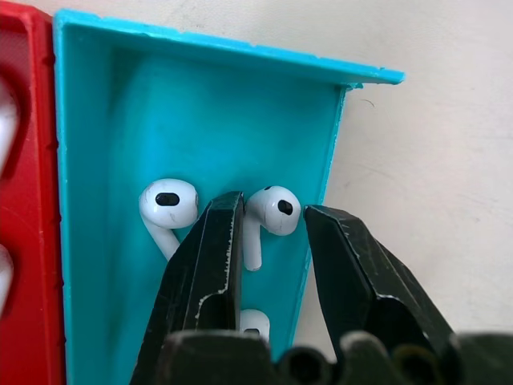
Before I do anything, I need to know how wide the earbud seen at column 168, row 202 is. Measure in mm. 16 mm.
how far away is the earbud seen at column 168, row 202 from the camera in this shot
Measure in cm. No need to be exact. 9 cm.
